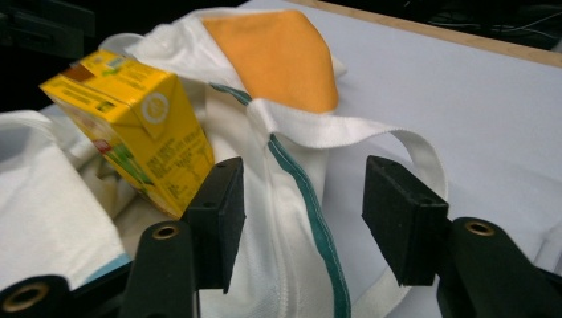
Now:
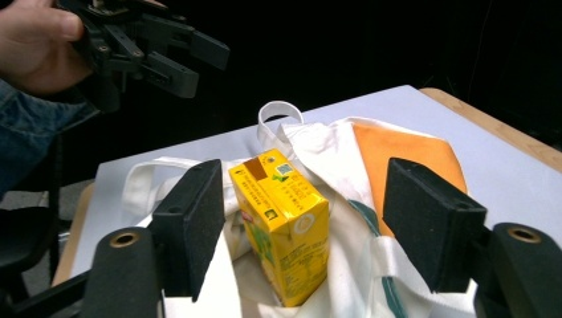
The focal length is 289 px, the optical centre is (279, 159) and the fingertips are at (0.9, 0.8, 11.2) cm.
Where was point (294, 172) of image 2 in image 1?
[130, 62]
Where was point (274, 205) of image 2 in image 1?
[109, 97]
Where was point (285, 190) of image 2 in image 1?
[121, 79]
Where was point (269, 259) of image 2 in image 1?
[147, 180]
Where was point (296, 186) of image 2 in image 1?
[133, 72]
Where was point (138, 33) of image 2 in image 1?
out of view
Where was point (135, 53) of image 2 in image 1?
out of view
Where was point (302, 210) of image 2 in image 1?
[146, 90]
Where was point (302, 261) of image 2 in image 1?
[181, 163]
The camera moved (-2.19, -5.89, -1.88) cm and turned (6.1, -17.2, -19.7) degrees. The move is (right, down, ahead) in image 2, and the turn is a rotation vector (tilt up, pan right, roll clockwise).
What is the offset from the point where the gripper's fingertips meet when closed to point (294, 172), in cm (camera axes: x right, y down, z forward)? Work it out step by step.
In image 1: (130, 62)
Lens distortion: small
Without the rotation = (130, 62) rotated by (-6.1, 17.2, 19.7) degrees = (260, 76)
Parallax in y = 76 − 172 = -96 px
Pixels from centre = 76 − 159 = -83 px
Depth = (focal length × move down − pixels from centre × move ahead) ÷ parallax = (289 × (-5.89) − (-83) × (-1.88)) ÷ (-96) = (-1702.21 − 156.04) ÷ (-96) = -1858.25 ÷ (-96) = 19.4 cm
Right of the camera = (x − centre x) × depth ÷ focal length = (294 − 279) × 19.4 ÷ 289 = 1.0 cm
Down from the camera = (y − centre y) × depth ÷ focal length = (172 − 159) × 19.4 ÷ 289 = 0.9 cm
From the fingertips = (right, down, depth) − fingertips = (1.0, 0.9, 19.4) − (0.9, 0.8, 11.2) = (0.1, 0.1, 8.2) cm
Would the fingertips close on that exact spot? no
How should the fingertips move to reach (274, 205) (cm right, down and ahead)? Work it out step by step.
In image 1: (109, 97)
Lens distortion: small
Without the rotation = (109, 97) rotated by (-6.1, 17.2, 19.7) degrees = (233, 100)
Parallax in y = 100 − 205 = -105 px
Pixels from centre = 100 − 159 = -59 px
Depth = (focal length × move down − pixels from centre × move ahead) ÷ parallax = (289 × (-5.89) − (-59) × (-1.88)) ÷ (-105) = (-1702.21 − 110.92) ÷ (-105) = -1813.13 ÷ (-105) = 17.3 cm
Right of the camera = (x − centre x) × depth ÷ focal length = (274 − 279) × 17.3 ÷ 289 = -0.3 cm
Down from the camera = (y − centre y) × depth ÷ focal length = (205 − 159) × 17.3 ÷ 289 = 2.8 cm
From the fingertips = (right, down, depth) − fingertips = (-0.3, 2.8, 17.3) − (0.9, 0.8, 11.2) = (-1.2, 2.0, 6.1) cm
Would the fingertips close on that exact spot? no
